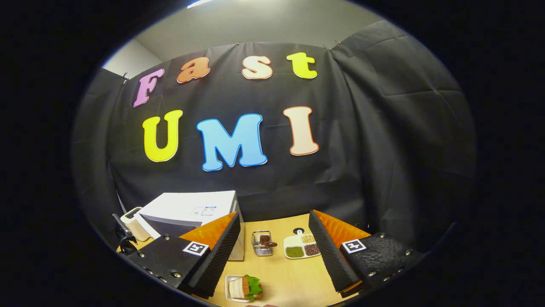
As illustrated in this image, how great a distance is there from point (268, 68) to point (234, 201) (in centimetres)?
86.9

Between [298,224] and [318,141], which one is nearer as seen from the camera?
[298,224]

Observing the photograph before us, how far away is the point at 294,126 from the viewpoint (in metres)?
0.734

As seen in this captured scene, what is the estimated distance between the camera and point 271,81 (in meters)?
0.696

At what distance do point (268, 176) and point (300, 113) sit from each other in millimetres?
444

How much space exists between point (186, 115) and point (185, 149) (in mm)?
210

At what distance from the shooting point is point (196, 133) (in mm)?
629

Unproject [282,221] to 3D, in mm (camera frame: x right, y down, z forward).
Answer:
(47, 402, 665)

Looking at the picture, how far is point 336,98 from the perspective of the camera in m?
0.743

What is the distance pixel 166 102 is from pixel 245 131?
0.546 metres

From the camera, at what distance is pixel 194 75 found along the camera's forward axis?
0.578 m

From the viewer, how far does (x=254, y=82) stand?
67.7 cm

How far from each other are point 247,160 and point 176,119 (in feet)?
1.588

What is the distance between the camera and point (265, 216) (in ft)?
2.368

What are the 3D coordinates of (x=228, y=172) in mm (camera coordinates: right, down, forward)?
(-237, 94, 682)

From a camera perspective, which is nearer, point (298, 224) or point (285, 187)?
point (298, 224)

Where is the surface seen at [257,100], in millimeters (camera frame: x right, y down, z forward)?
(-85, -346, 690)

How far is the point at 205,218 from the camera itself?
34.8 cm

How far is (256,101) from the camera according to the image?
689mm

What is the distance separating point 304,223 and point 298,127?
592 mm
